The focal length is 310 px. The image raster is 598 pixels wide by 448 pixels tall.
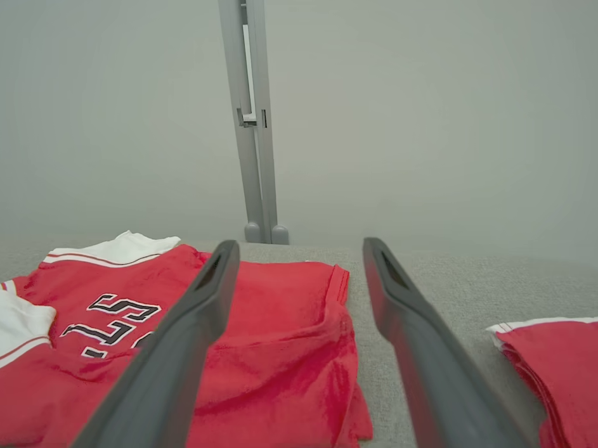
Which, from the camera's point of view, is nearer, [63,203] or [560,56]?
[560,56]

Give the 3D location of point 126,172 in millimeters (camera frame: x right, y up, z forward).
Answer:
(-419, 127, 741)

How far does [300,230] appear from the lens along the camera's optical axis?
741 mm

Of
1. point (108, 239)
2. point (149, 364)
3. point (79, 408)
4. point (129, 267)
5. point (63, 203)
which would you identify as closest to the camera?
point (149, 364)

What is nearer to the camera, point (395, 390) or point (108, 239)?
point (395, 390)

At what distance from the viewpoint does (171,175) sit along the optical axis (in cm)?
72.9

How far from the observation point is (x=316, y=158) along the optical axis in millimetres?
653

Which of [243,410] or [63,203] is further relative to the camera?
[63,203]

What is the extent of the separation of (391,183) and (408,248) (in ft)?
0.543

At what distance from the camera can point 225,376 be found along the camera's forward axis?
222 millimetres

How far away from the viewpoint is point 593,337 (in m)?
0.235

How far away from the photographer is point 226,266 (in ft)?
0.303

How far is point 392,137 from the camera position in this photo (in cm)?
60.9

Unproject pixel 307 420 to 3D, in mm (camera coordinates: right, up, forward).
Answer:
(5, -127, 200)

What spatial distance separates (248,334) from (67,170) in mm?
772

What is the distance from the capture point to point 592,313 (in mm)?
319

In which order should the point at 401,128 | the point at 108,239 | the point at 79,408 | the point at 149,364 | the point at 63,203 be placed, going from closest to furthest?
the point at 149,364 < the point at 79,408 < the point at 108,239 < the point at 401,128 < the point at 63,203

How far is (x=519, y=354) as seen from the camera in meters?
0.220

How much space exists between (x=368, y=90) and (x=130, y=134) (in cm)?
52.6

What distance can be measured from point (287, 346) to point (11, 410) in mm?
201

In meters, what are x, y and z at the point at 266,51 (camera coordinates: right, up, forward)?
(-0.061, 0.320, 0.570)

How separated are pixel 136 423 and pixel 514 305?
37.7 centimetres

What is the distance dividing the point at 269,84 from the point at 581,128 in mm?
571
